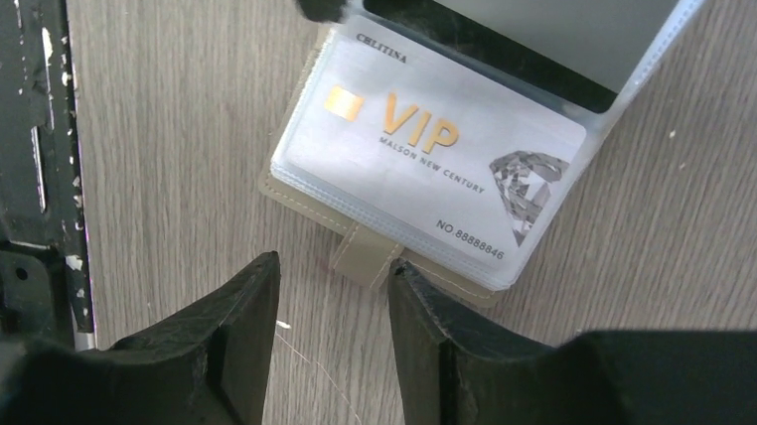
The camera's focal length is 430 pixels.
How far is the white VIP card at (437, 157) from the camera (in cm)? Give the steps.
Actual size ≈ 8.9 cm
Edges: (304, 92), (543, 210)
Size in pixels = √((543 − 304)² + (210 − 92)²) = 267 px
Distance from the camera = focal length × actual size ÷ size in pixels = 430 × 8.9 ÷ 267 = 14.3 cm
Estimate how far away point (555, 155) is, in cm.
13.8
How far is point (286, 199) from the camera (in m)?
0.171
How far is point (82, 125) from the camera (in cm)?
18.1
